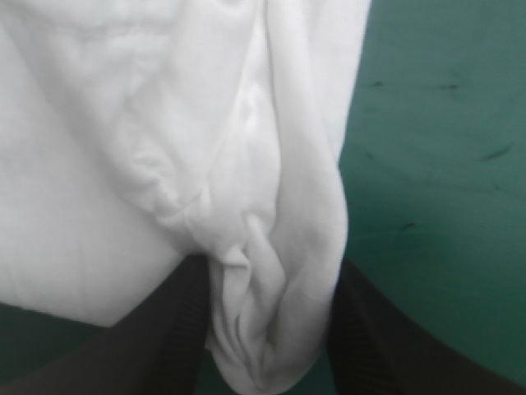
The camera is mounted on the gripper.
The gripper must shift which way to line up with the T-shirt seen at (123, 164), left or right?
Pretty sure it's left.
